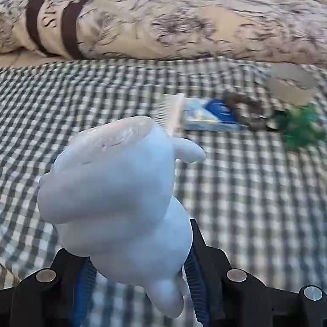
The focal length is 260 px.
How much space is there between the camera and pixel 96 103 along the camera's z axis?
1.292 feet

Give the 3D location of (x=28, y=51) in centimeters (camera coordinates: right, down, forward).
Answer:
(-33.8, -28.8, 56.4)

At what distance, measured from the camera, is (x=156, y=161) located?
7.5cm

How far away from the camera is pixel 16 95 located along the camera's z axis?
41.6 centimetres

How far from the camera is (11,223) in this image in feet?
0.862

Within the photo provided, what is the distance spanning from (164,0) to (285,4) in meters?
0.260

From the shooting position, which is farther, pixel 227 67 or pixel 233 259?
pixel 227 67

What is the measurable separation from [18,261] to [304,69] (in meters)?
0.502

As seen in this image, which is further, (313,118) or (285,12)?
(285,12)

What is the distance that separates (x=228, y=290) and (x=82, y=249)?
48 mm

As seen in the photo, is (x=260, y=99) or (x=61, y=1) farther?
(x=61, y=1)

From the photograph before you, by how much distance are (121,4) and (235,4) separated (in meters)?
0.235

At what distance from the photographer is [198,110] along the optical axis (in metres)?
0.347

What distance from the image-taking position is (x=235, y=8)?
1.393 ft

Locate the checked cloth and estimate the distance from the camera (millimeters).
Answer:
(21,132), 359 millimeters

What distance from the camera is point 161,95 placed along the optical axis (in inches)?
15.61

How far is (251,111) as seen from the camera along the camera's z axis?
370mm

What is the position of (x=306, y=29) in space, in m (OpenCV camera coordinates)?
(0.283, -0.255, 0.407)
